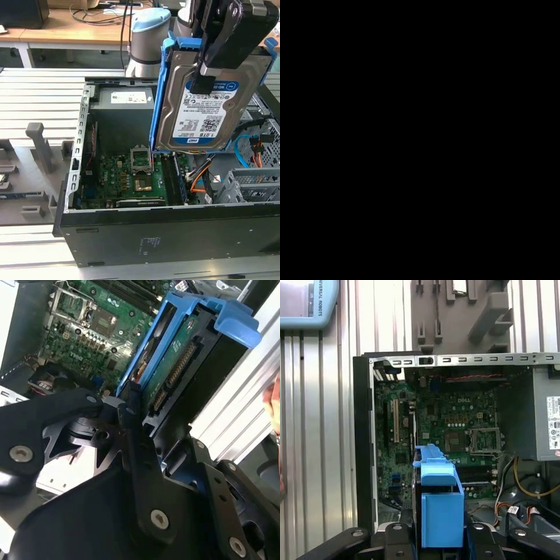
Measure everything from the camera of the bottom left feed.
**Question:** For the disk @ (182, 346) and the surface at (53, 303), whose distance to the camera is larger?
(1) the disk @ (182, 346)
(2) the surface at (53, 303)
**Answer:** 2

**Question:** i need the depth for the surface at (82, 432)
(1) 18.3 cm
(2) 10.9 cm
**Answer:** 2

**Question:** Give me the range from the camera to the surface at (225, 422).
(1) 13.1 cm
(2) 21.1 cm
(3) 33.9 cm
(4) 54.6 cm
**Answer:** 4

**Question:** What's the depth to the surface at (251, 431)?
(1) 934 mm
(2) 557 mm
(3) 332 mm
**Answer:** 2

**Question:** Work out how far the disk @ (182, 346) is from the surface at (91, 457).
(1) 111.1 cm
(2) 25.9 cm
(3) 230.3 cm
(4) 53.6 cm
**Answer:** 4

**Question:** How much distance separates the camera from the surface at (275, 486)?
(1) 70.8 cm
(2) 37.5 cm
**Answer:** 1

